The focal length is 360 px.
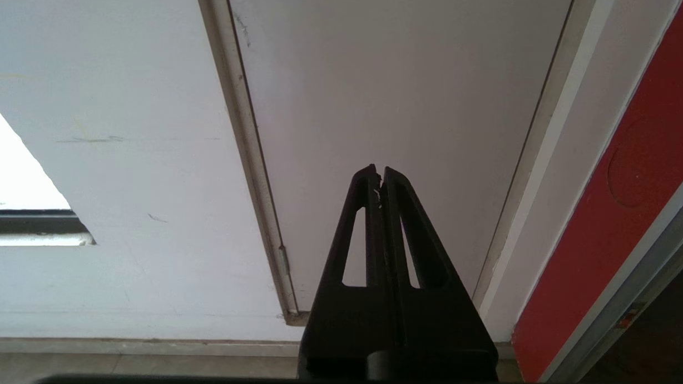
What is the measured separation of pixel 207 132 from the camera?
749mm

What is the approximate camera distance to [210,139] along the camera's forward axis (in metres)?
0.760

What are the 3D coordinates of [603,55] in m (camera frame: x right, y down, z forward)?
(0.424, -0.222, 0.575)

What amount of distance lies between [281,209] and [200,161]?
0.757ft

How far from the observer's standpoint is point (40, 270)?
43.51 inches

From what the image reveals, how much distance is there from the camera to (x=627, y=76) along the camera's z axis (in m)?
0.594

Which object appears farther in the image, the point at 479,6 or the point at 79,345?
the point at 79,345

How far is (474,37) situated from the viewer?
60.9cm

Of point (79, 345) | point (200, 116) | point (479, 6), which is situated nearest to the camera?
point (479, 6)

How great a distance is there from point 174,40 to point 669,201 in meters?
0.832

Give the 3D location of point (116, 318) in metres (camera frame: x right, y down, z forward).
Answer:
(-0.810, 0.458, 1.303)

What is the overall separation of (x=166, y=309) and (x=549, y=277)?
122.1 cm

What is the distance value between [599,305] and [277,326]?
942mm

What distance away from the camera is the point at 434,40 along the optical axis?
2.024 feet

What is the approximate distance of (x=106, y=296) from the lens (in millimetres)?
1210

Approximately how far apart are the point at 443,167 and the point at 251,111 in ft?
1.417

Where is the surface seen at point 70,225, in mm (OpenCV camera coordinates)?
(-727, 91, 974)

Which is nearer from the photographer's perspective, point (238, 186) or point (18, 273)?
point (238, 186)

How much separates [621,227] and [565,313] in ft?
1.025

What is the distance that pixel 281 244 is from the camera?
3.363 ft

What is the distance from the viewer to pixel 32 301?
1.212m

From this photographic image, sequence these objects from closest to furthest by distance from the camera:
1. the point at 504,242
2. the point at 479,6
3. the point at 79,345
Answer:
the point at 479,6
the point at 504,242
the point at 79,345

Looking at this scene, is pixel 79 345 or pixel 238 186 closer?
pixel 238 186
